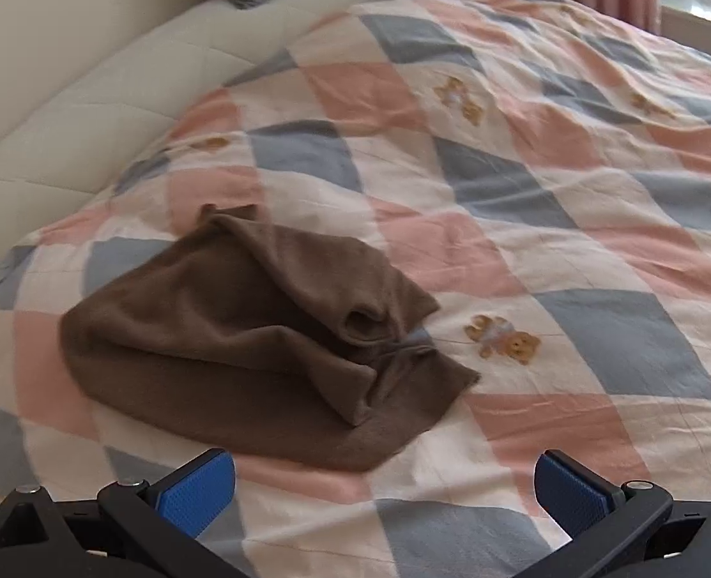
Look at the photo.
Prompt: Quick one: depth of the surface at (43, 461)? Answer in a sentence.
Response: It's 41.9 cm away.

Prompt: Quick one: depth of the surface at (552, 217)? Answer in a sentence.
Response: It's 56.6 cm away.

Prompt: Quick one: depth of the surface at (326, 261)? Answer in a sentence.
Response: It's 44.2 cm away.

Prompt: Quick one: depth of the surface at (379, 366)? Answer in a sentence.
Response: It's 45.3 cm away.

